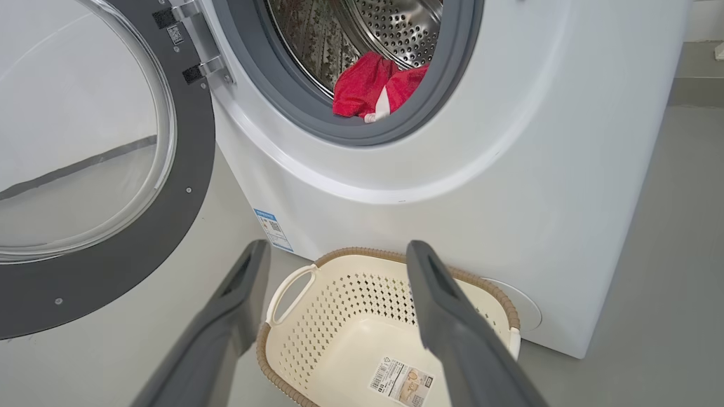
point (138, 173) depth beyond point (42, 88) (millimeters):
85
